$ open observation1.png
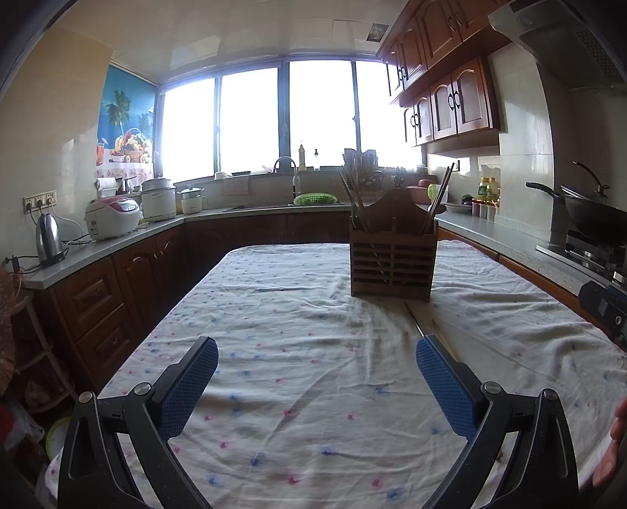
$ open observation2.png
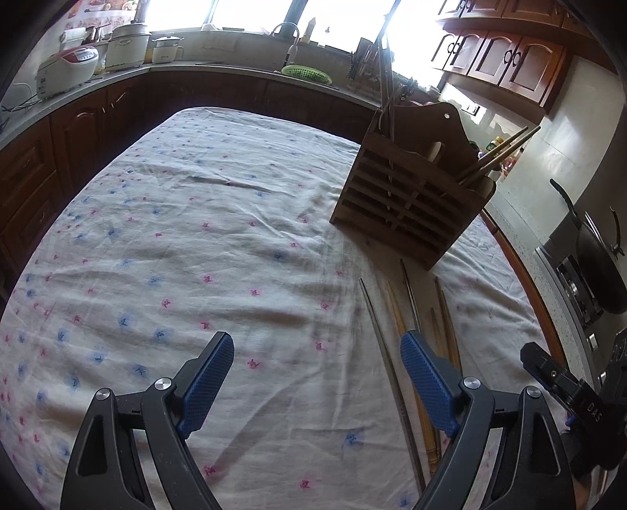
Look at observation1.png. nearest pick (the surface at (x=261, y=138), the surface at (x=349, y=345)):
The surface at (x=349, y=345)
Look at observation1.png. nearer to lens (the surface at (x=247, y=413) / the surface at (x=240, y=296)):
The surface at (x=247, y=413)
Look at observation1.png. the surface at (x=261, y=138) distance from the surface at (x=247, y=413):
2.224m
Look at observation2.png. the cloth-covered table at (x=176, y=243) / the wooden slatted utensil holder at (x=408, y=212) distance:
0.230m
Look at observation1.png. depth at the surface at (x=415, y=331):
0.307m
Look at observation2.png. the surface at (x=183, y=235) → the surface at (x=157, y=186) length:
0.094m
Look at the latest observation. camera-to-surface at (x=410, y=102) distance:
1.285m
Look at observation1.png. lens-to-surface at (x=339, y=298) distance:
0.412m
